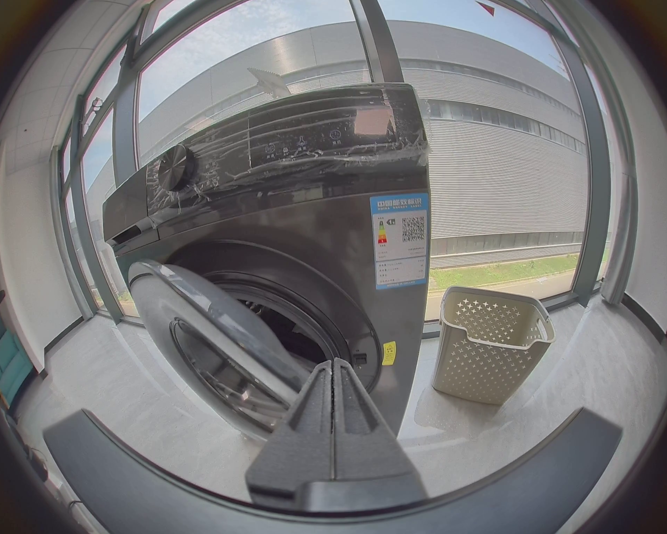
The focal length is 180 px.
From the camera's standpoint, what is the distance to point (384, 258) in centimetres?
20.9

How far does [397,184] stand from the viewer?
176mm

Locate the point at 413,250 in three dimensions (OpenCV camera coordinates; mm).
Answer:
(95, -20, 203)

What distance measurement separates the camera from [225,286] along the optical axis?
244 mm

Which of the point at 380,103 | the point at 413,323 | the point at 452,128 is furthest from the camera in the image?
the point at 452,128

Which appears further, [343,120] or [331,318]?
[331,318]

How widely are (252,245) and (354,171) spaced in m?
0.147

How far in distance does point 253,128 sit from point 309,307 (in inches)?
9.25

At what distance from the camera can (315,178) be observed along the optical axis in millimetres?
175

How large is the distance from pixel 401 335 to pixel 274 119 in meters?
0.325

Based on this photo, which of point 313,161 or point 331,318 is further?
point 331,318

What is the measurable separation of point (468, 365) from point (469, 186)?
0.794 meters

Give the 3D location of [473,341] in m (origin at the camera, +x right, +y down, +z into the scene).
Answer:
(0.407, 0.216, 0.424)

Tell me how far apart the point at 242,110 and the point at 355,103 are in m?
0.131

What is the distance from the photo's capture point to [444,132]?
2.090ft

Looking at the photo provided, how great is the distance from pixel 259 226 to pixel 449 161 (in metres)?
0.910

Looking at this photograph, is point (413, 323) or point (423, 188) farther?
point (413, 323)

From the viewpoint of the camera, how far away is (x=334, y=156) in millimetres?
161

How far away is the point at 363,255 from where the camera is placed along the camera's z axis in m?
0.209

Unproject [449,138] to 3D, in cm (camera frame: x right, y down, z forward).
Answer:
(53.9, -59.8, 64.0)

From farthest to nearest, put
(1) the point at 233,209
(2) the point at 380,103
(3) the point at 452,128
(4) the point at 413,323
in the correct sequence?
(3) the point at 452,128 → (4) the point at 413,323 → (1) the point at 233,209 → (2) the point at 380,103

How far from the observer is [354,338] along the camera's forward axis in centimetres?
26.7

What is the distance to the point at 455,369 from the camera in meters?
0.501
